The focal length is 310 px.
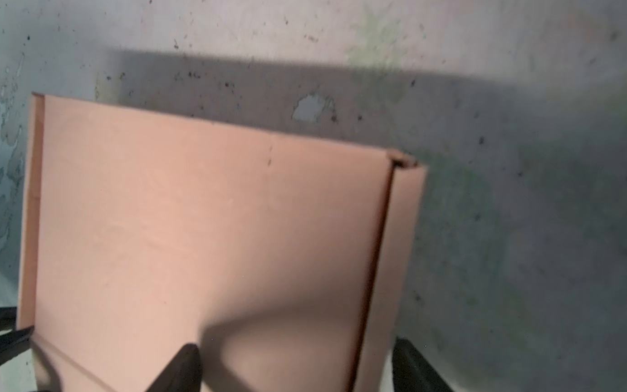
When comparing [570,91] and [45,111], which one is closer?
[570,91]

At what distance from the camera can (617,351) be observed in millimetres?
97

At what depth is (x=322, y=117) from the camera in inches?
4.80

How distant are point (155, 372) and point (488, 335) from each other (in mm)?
115

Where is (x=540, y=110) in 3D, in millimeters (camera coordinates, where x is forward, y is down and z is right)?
(98, -25, 69)

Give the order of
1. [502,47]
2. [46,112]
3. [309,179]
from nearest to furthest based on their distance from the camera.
[309,179], [502,47], [46,112]

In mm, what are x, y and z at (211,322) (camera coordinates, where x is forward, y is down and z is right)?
(95, 37, -32)

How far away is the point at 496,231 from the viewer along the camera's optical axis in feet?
0.345

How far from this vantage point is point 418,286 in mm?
115

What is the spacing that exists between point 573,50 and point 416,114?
45mm

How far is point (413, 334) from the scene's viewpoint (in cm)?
11.7

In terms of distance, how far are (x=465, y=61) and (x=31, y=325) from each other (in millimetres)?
211

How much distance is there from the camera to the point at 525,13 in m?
0.097

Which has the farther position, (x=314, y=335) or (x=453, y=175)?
(x=453, y=175)

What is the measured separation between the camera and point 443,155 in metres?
0.108

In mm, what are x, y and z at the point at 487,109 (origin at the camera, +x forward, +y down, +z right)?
(103, -27, 56)

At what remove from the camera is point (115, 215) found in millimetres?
109

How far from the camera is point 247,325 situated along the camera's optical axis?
0.295 ft

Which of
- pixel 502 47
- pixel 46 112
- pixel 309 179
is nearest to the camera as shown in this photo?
pixel 309 179

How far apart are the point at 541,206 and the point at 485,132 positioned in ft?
0.087

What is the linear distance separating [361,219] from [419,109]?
55mm

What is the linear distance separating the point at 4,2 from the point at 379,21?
25.8 cm
